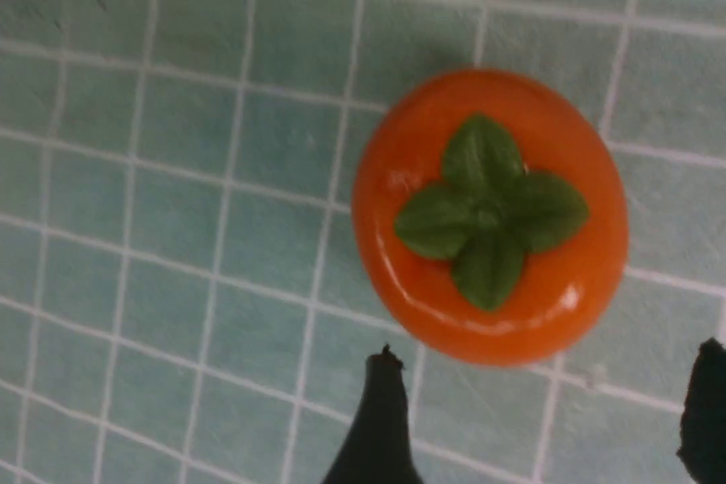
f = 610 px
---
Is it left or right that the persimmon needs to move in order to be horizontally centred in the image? Left
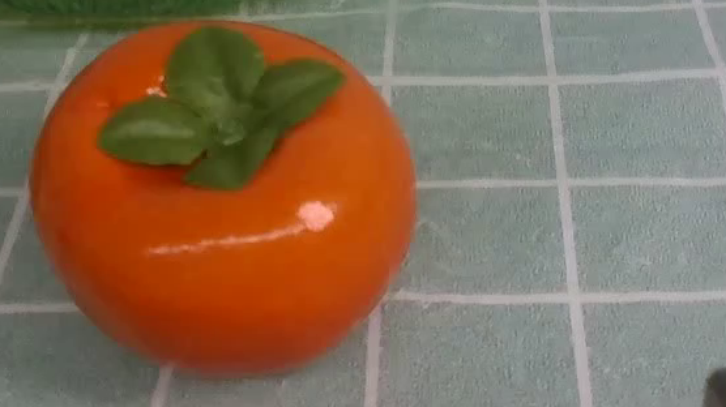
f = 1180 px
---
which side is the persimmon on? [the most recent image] Left
